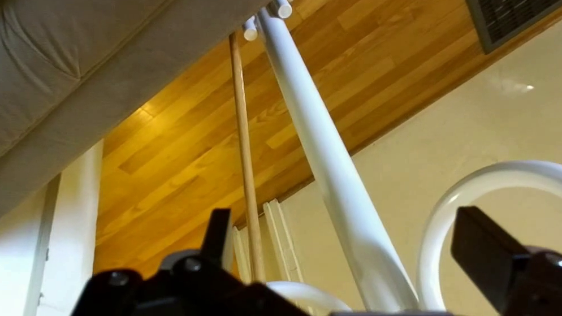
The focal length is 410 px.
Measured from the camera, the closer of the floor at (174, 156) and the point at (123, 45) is the point at (123, 45).
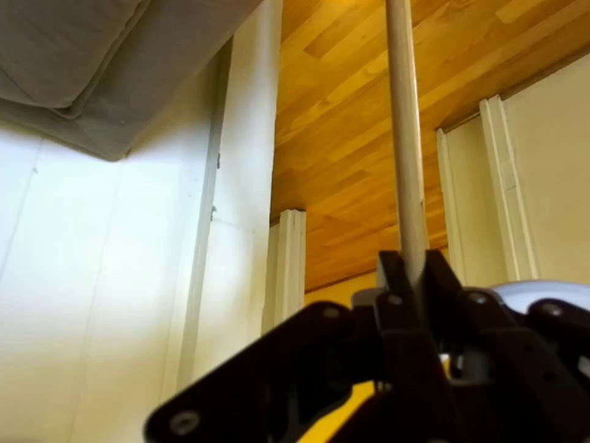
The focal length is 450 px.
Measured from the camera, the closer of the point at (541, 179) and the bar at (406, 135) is the bar at (406, 135).
